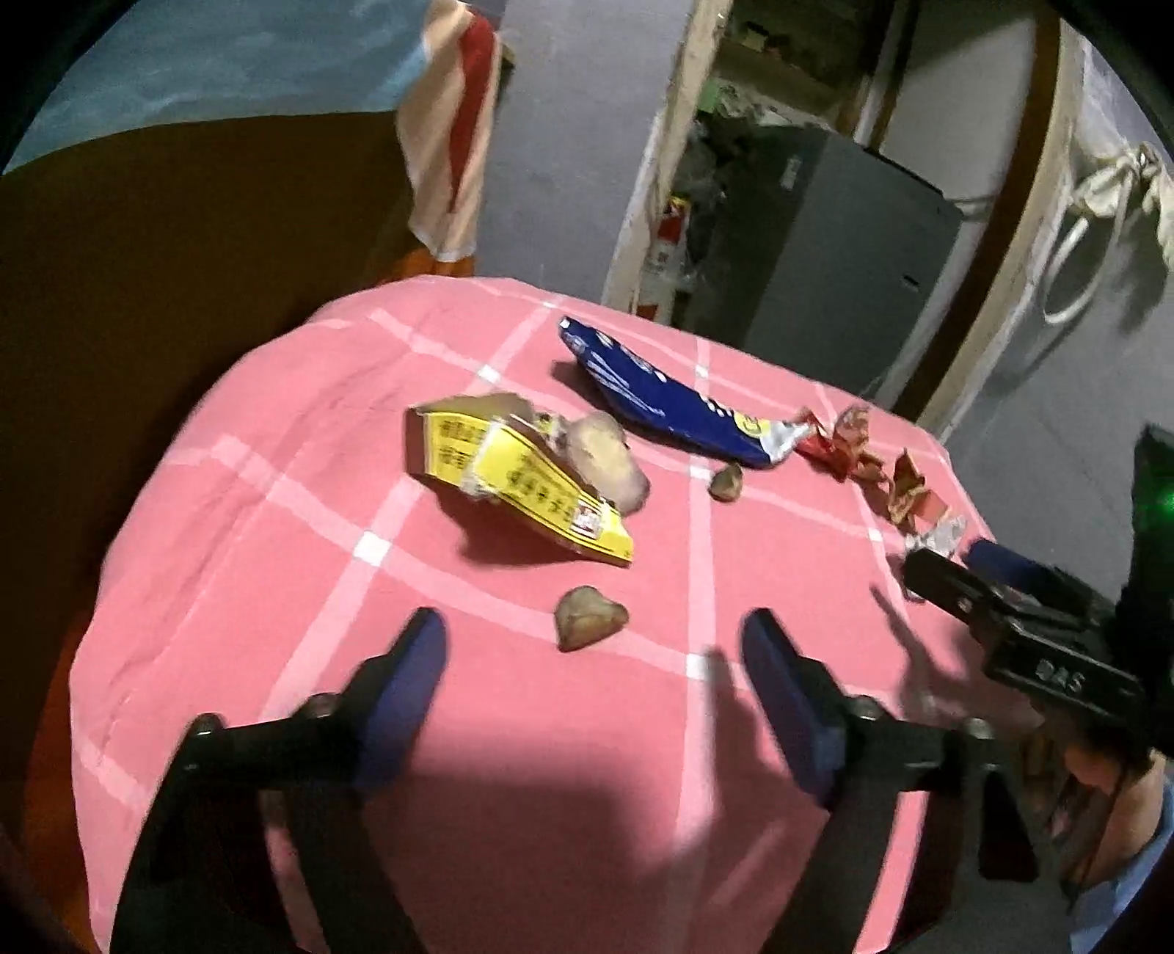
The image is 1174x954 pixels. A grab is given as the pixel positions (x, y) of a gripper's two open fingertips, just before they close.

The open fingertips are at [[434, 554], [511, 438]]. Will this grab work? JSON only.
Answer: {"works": true}

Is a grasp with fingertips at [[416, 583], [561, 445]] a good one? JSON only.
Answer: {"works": true}

